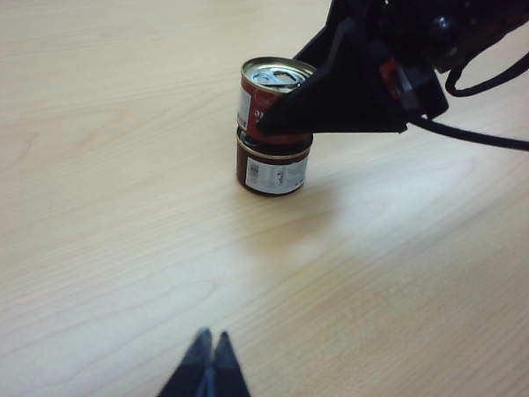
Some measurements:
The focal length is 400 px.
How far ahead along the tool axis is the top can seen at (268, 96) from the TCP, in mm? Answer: 174 mm
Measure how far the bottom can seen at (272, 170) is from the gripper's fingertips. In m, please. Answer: 0.188 m
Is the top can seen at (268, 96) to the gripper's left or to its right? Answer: right
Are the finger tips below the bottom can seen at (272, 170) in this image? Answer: yes
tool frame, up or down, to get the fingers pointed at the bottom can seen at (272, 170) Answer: down
